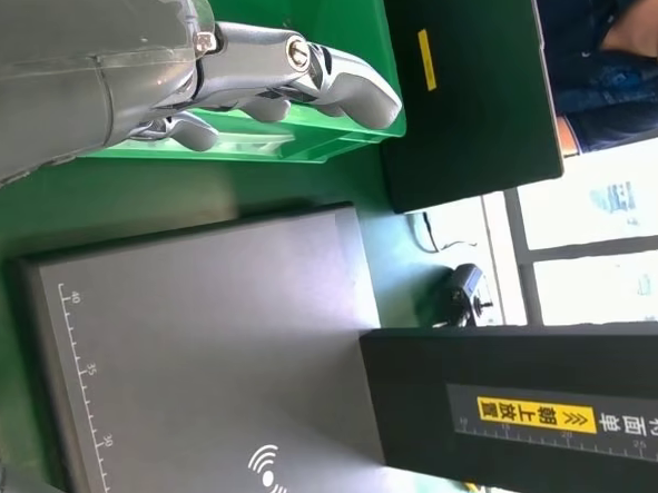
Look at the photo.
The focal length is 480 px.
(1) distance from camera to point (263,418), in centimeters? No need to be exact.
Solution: 36 centimeters.
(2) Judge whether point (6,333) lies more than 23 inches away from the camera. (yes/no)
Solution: No.
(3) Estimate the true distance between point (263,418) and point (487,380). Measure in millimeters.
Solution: 184 millimeters.
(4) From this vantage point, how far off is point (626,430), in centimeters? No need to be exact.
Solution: 36 centimeters.
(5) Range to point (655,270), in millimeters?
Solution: 2709 millimeters.
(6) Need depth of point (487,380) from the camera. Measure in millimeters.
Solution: 407 millimeters.
